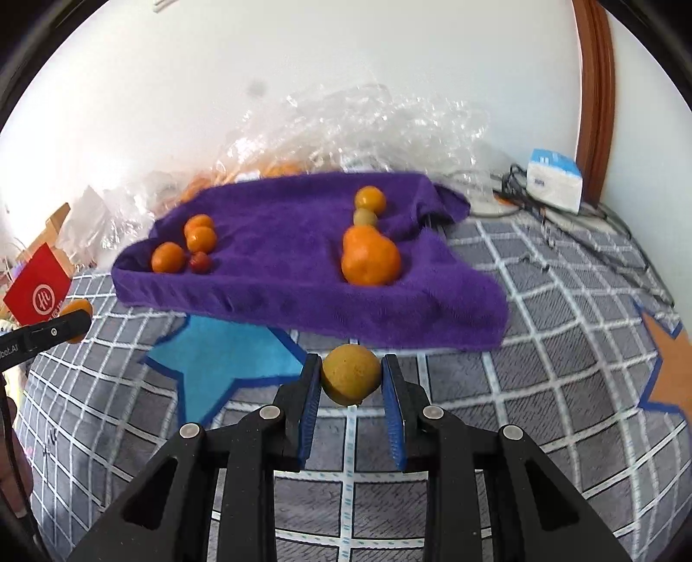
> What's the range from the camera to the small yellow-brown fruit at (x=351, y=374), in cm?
10.3 centimeters.
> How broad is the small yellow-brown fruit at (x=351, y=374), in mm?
26 millimeters.
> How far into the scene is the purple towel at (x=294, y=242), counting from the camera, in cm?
25.6 centimeters.
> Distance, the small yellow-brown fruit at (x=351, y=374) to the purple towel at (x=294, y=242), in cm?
18.3 centimeters.
